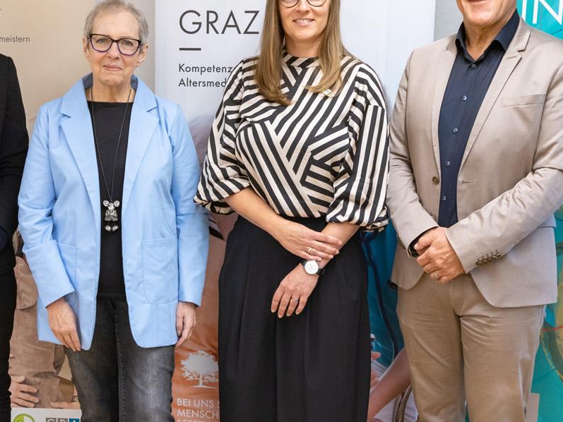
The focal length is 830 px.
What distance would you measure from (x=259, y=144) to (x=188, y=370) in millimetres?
1027

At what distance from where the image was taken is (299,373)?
91.2 inches

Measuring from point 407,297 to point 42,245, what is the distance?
41.1 inches

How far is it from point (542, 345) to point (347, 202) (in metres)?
0.90

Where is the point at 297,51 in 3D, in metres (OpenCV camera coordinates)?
(0.04, -0.44, 2.31)

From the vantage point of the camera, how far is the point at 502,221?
218 cm

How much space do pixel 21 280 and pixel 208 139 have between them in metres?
0.89

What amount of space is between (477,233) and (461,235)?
4 cm

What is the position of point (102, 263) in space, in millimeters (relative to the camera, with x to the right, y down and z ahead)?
(-495, 145, 2262)

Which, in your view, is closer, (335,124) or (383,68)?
(335,124)

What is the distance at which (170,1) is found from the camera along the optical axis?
270 cm

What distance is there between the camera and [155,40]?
2.76m

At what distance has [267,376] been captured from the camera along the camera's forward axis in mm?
2352

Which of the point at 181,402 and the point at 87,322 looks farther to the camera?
the point at 181,402

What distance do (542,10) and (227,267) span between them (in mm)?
1209

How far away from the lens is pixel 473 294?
2280 mm

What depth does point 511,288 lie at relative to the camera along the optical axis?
7.41ft

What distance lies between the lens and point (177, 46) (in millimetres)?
2727

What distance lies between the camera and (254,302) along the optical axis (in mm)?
2307

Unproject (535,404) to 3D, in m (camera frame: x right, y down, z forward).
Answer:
(0.80, 0.61, 2.69)

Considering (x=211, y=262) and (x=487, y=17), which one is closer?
(x=487, y=17)
